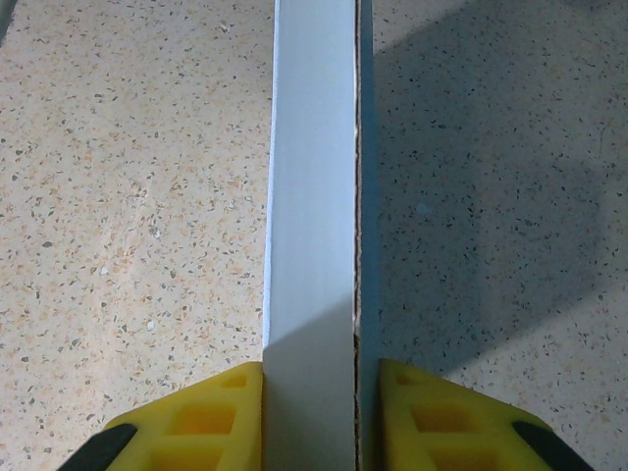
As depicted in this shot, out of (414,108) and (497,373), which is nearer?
(497,373)

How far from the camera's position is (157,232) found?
0.224m

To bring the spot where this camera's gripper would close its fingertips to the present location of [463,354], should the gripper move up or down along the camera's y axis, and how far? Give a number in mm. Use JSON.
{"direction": "down", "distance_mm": 32}

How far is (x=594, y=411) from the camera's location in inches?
8.59

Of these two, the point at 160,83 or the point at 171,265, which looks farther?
the point at 160,83

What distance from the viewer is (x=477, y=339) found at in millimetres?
224

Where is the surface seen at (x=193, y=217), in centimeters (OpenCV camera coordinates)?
(-7.2, -1.3, 22.9)

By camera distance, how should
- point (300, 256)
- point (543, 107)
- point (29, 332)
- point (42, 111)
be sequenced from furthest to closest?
point (543, 107), point (42, 111), point (29, 332), point (300, 256)

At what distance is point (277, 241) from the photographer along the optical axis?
0.089 m

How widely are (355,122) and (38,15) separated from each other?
287 mm

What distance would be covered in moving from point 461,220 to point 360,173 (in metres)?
0.178

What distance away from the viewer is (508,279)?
0.236 m

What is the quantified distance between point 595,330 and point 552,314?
28 millimetres

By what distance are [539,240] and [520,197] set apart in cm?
3.1

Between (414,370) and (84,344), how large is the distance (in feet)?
0.622

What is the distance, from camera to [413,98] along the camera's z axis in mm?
267

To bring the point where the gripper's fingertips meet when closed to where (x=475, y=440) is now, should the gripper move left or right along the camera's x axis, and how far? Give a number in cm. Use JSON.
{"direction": "right", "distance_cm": 2.3}

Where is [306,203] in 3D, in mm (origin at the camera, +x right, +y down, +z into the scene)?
(-2, -8, 88)

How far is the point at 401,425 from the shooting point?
63 millimetres

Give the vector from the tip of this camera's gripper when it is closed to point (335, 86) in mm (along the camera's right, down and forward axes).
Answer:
(3, -72, 1)

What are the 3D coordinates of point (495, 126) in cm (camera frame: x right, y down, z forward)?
(12.6, -7.9, 26.7)

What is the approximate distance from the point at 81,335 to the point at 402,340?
17.6 cm

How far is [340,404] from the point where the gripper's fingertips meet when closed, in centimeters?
2.0

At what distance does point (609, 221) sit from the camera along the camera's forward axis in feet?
0.835

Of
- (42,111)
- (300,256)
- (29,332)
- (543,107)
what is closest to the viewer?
(300,256)

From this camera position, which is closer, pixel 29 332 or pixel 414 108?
pixel 29 332

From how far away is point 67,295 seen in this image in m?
0.209
